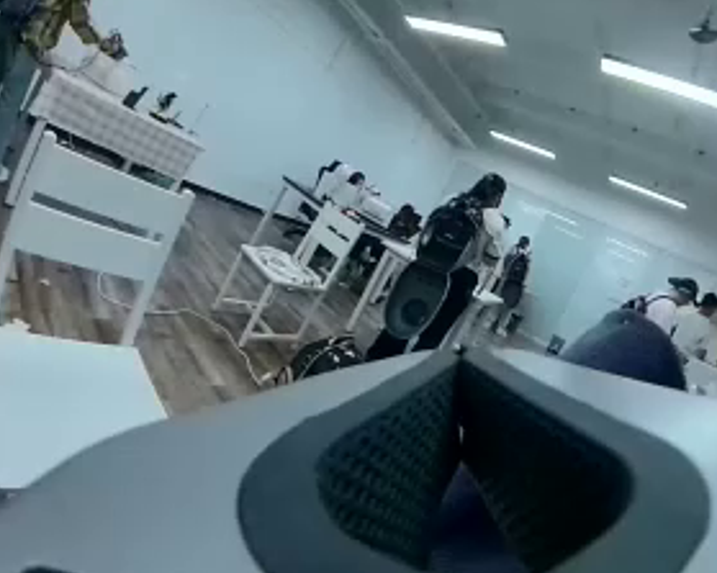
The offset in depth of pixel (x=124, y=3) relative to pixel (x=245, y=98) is -4.2 feet.
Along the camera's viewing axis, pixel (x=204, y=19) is 10.4 feet out.
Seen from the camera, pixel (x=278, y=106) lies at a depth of 13.9 feet.
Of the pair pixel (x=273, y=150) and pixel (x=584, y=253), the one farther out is pixel (x=584, y=253).
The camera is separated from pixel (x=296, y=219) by 16.8 feet.
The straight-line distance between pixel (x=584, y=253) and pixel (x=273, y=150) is 15.3 feet.
